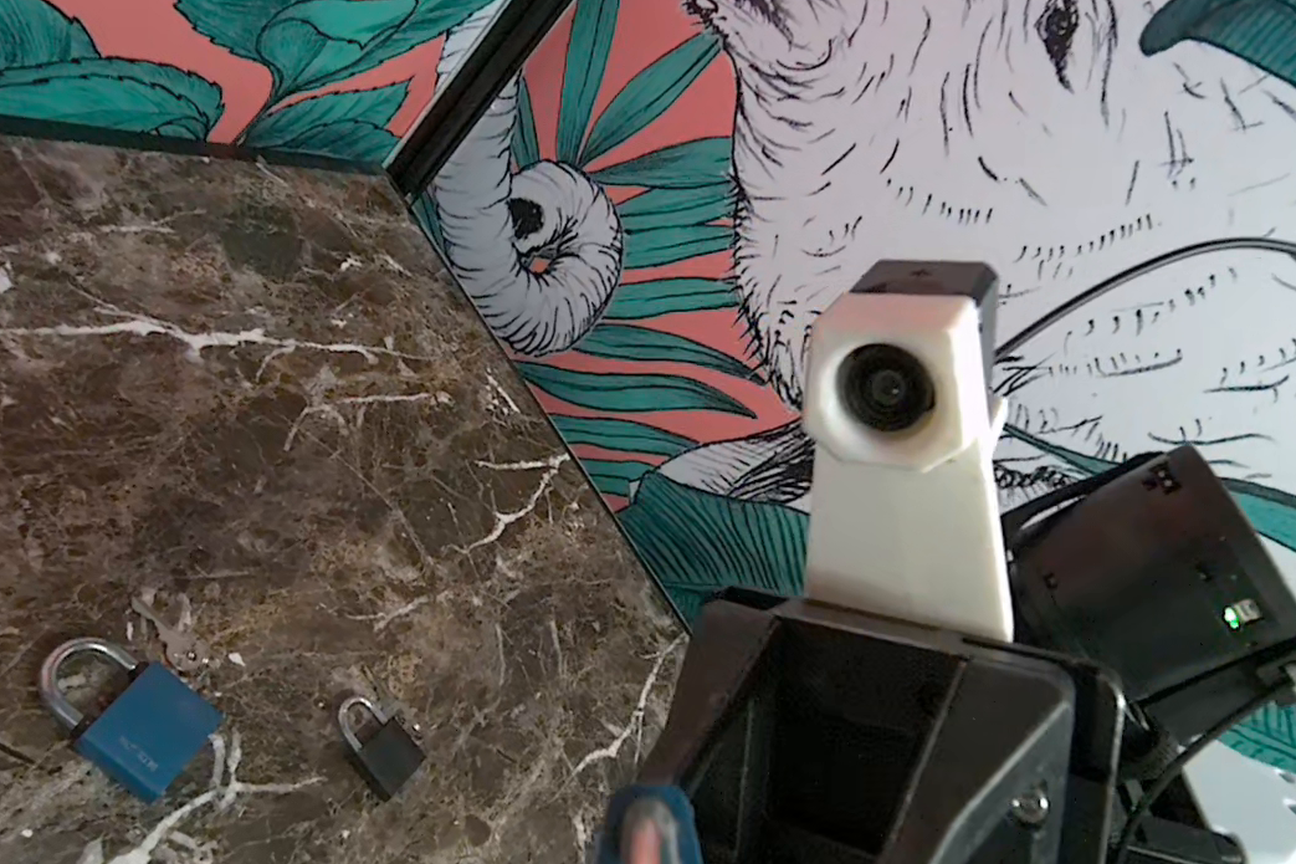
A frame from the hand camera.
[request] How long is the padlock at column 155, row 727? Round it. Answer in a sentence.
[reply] The true length of the padlock at column 155, row 727, not its pixel size, is 3 inches.
